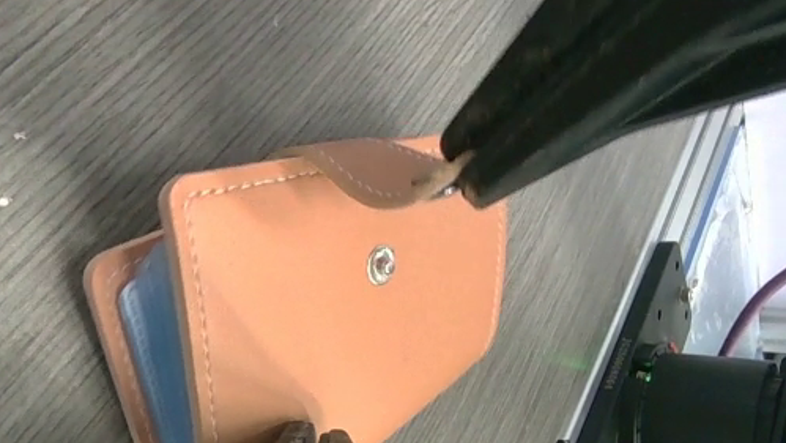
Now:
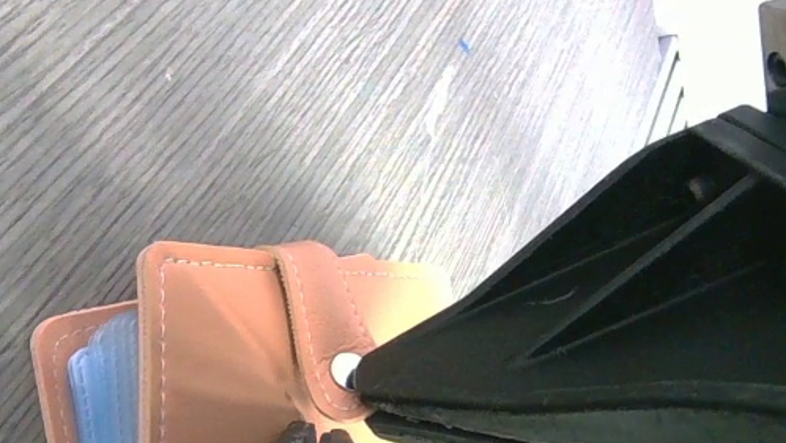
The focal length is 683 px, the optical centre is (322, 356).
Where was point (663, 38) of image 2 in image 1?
hidden
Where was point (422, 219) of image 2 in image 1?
hidden
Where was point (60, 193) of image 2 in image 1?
[186, 115]
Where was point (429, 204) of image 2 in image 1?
hidden
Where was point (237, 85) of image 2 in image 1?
[331, 37]
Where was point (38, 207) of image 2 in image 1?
[169, 125]
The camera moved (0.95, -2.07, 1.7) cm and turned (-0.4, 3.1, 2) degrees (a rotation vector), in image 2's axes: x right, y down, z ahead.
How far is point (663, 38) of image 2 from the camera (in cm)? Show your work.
Same point in image 1: hidden, so can't triangulate
Depth by eye ≈ 46.8 cm
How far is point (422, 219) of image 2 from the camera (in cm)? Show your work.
Same point in image 1: hidden, so can't triangulate
Depth by eye ≈ 22.3 cm
